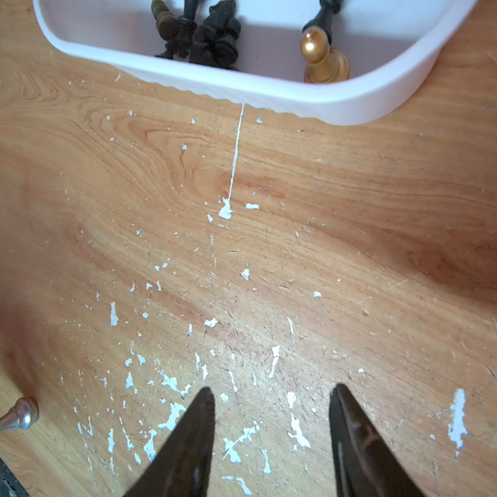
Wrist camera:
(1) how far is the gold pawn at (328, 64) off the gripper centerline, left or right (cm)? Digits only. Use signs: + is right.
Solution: +2.7
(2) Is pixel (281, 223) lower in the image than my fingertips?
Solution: no
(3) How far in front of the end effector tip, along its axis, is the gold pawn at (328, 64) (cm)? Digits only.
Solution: 10.7
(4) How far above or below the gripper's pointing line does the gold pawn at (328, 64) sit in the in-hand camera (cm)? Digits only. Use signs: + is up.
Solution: +10.0
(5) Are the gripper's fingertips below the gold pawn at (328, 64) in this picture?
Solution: yes
